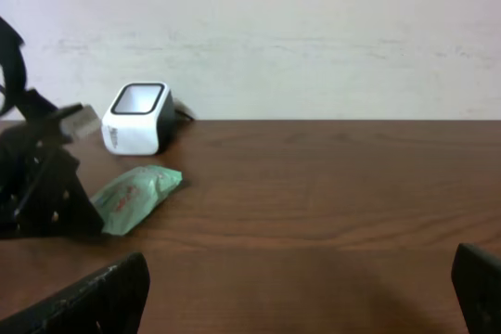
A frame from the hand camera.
<question>Does the distance from the fingertips to the white barcode scanner, in a straight line, come to more than 80 cm? Yes or no?</question>
<answer>No.</answer>
<question>For alignment with the gripper, which side of the frame should the mint-green packet be shifted toward?</question>
<answer>Right.</answer>
<question>Is 49 cm forward too far, in the sense that the gripper's fingertips would go past the mint-green packet? Yes or no?</question>
<answer>Yes.</answer>
<question>With respect to the picture, does the mint-green packet head down or up to reach the white barcode scanner?</question>
<answer>Up.</answer>
